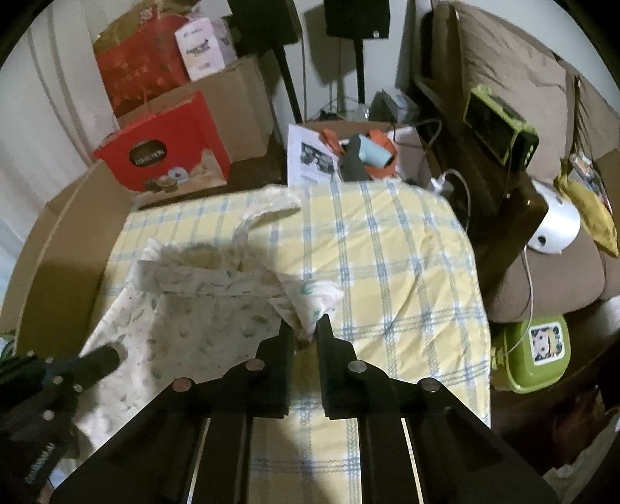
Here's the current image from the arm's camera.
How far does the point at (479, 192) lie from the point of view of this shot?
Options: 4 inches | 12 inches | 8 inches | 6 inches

12 inches

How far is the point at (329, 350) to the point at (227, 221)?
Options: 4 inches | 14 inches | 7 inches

7 inches

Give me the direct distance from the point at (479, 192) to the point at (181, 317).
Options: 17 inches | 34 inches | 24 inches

17 inches

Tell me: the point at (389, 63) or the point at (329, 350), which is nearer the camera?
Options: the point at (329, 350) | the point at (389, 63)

the point at (329, 350)

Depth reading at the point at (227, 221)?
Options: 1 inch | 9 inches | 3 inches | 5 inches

9 inches

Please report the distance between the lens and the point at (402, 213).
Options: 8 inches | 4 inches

8 inches

